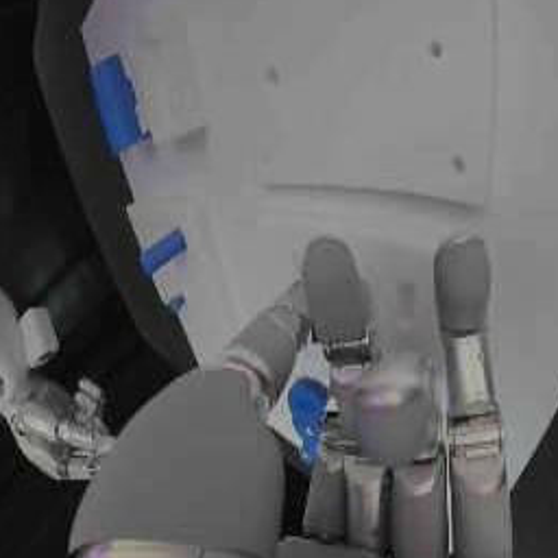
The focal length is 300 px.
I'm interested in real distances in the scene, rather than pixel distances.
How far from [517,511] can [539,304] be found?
0.126 m

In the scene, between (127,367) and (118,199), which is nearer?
(118,199)

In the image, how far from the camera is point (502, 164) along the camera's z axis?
8.4 centimetres

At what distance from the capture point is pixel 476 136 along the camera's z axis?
0.083 meters

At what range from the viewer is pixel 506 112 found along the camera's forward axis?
0.077m

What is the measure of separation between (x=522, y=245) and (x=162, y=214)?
0.248 m

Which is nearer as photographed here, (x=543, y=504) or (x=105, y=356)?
(x=543, y=504)

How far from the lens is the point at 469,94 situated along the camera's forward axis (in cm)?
7.9

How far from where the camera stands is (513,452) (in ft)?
0.373

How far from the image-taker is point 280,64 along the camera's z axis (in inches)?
4.83

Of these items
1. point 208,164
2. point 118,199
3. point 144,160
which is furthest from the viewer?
point 118,199

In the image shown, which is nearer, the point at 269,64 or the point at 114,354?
the point at 269,64

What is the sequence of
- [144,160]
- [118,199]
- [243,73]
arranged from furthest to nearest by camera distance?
[118,199], [144,160], [243,73]

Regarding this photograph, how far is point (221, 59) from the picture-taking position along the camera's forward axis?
0.151 metres

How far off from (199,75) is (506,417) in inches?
8.81

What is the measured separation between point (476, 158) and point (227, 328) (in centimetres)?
22.7

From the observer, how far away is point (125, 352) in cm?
125.7

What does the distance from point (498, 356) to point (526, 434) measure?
4.1cm

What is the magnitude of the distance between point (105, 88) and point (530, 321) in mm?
276

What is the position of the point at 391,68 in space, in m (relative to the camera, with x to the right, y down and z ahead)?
(0.037, -0.060, 0.093)

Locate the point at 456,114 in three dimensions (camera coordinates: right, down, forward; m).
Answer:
(0.056, -0.046, 0.085)

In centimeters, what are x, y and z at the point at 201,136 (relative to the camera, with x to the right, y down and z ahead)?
(-5.0, -7.6, 18.9)

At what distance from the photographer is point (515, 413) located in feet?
0.353
